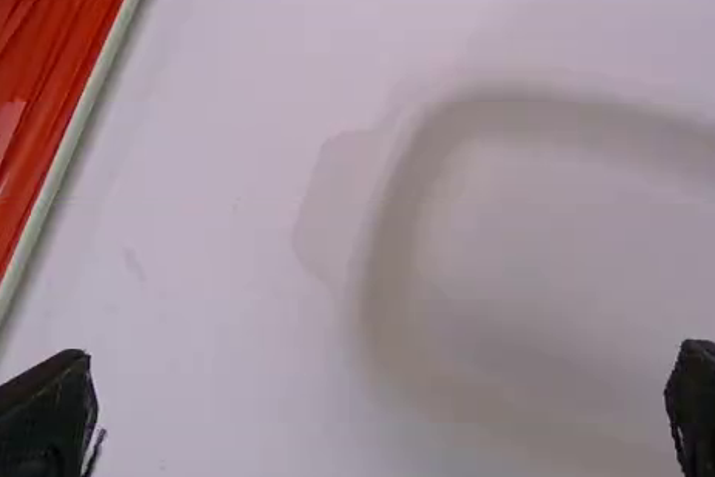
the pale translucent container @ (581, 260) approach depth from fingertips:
0.138m
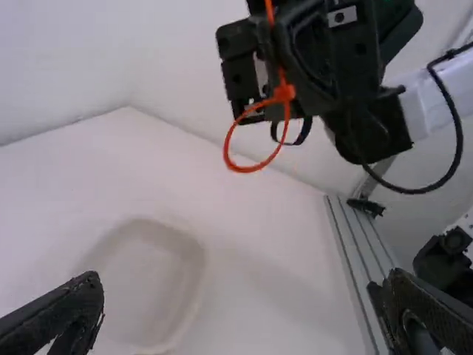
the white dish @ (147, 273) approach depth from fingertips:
0.218m
